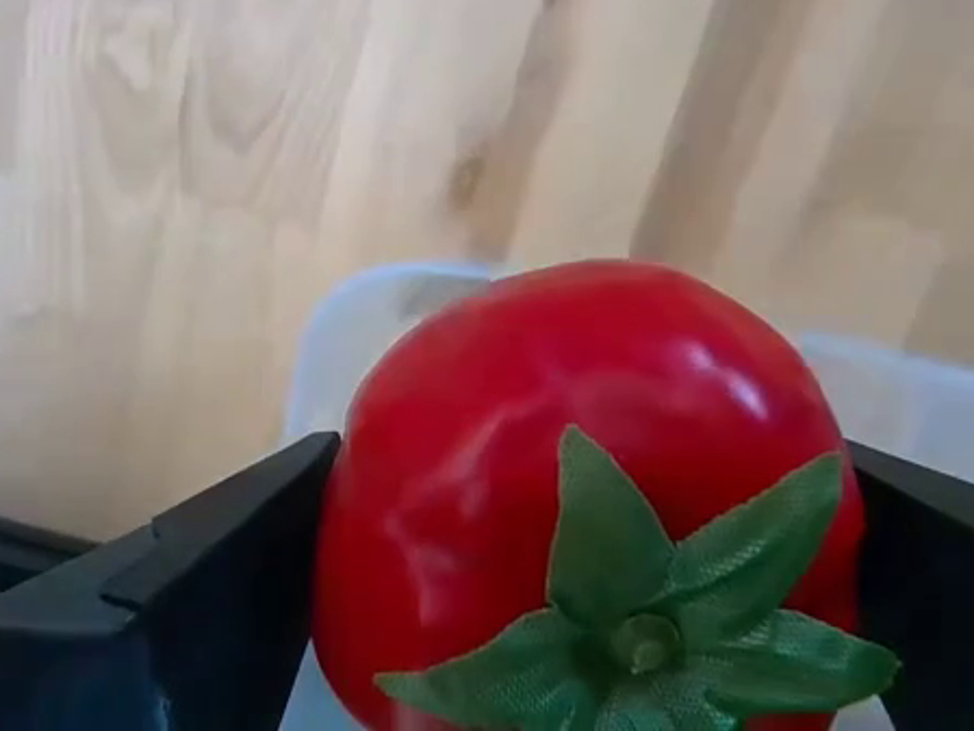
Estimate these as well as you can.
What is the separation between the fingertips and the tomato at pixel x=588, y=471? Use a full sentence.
Measured at the fingertips, my distance to the tomato at pixel x=588, y=471 is 44 mm.
